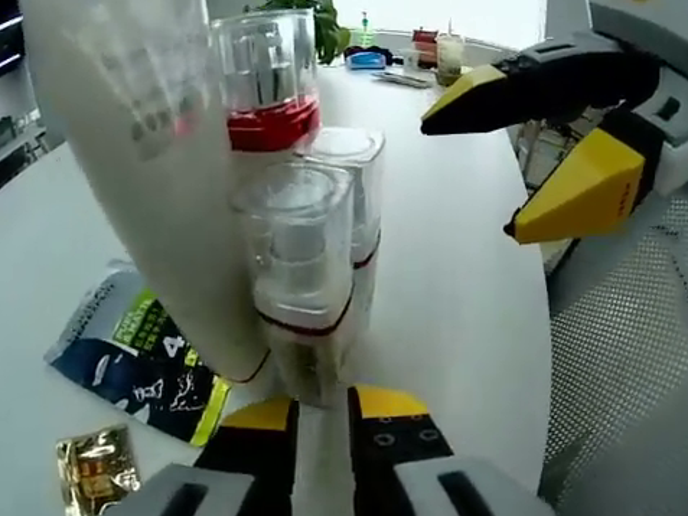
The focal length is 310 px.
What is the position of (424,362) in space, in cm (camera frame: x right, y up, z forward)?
(4.8, -6.1, 16.7)

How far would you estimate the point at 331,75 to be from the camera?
83.3 centimetres

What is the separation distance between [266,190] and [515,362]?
7.01 inches

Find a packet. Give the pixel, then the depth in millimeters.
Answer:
(146,352), 159 millimeters

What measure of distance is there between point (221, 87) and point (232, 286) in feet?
0.211

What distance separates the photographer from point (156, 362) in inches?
6.10

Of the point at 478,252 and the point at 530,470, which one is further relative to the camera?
the point at 478,252

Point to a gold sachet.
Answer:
(100, 470)

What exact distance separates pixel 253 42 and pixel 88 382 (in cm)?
21.6

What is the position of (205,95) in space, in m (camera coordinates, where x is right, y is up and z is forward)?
(-0.038, 0.045, 0.070)

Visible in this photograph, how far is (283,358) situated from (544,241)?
0.091 metres

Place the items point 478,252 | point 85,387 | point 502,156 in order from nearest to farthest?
point 85,387 → point 478,252 → point 502,156

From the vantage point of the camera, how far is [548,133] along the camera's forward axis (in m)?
1.555

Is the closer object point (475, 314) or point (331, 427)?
point (331, 427)

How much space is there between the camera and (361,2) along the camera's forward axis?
164.6 centimetres

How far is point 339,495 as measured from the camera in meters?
0.113

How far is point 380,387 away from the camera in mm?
157

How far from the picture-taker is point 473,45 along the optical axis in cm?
158.7

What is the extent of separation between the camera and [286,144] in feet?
0.317
